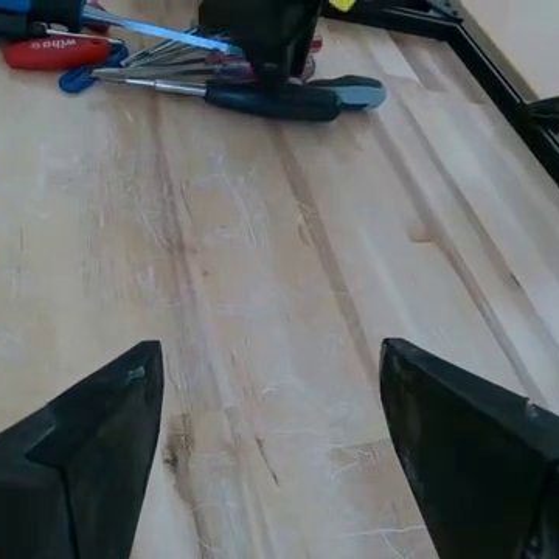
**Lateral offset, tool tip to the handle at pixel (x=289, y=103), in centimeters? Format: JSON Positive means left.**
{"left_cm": -3.9}

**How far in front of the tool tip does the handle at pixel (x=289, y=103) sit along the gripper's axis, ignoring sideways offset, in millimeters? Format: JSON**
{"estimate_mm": 335}

